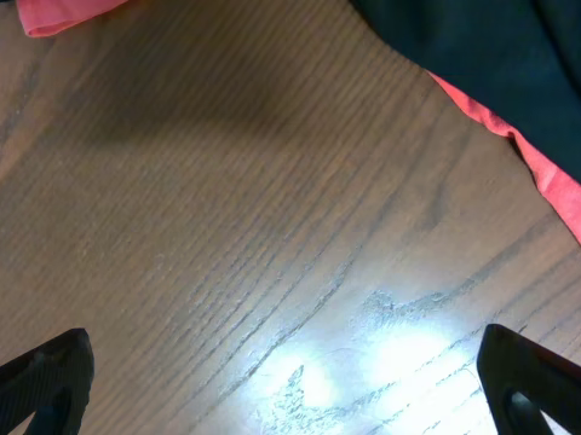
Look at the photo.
(1) What's the depth to the surface at (391, 242)? Report lengths in mm. Leave out the unit.
Solution: 203
(2) What depth does the camera see the surface at (448, 65) at? Report lengths in mm. Leave out the unit.
Solution: 185
(3) Is the surface at (341, 172) less than 400 mm from the camera? Reply YES or NO.
Solution: YES
(4) Need depth of the surface at (312, 181) from the camera. Report lengths in mm. Leave out the unit.
Solution: 198
(5) In the actual world, the surface at (494, 117) is how far from the surface at (378, 353)? Report lengths in mm. Leave out the unit.
Solution: 133
(6) What's the as-the-crow-flies distance from the surface at (341, 172) to the surface at (391, 242)? Report lengths in mm. Leave out the unit.
Solution: 44
(7) Please report the distance between the lens and the surface at (516, 230). Report lengths in mm. Leave out the unit.
Solution: 204
